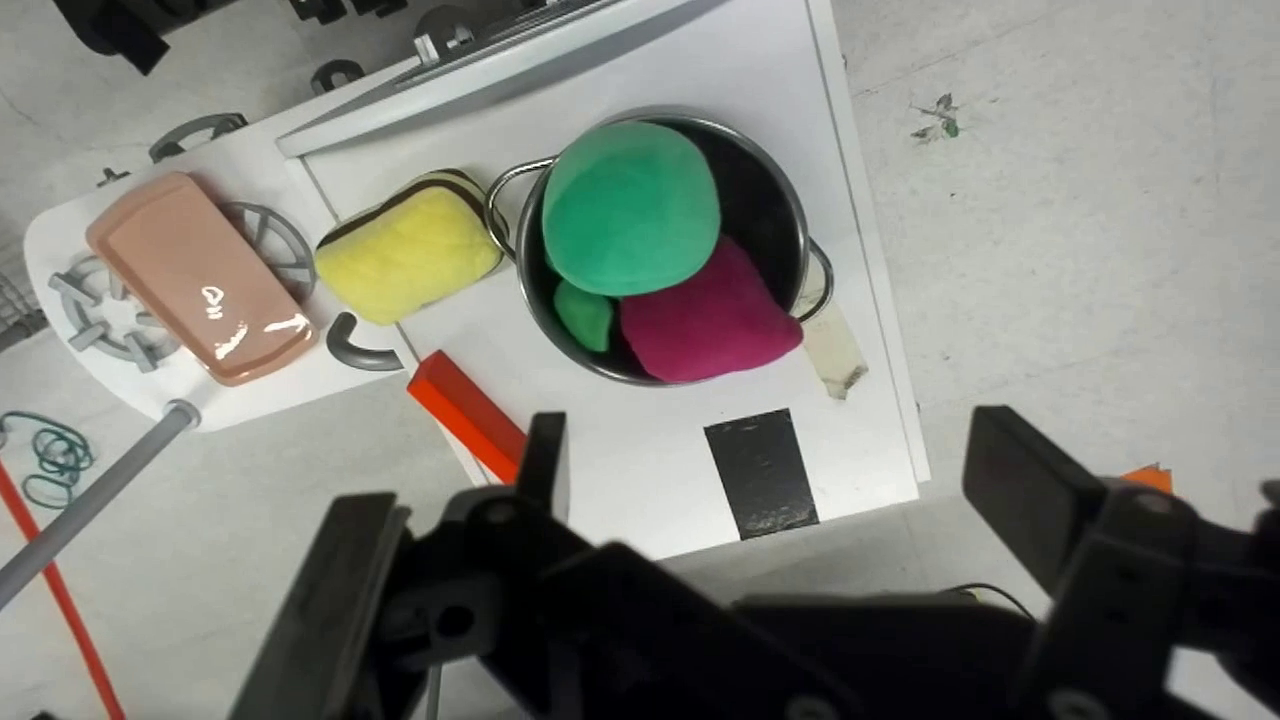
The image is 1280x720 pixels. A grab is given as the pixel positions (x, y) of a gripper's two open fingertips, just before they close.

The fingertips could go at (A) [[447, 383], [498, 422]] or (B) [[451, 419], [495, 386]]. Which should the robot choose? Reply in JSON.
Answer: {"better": "B", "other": "too_narrow"}

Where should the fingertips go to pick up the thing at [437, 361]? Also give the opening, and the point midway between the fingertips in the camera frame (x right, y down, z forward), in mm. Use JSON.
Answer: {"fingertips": [[413, 347], [528, 456]], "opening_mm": 88, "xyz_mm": [-91, 24, 402]}

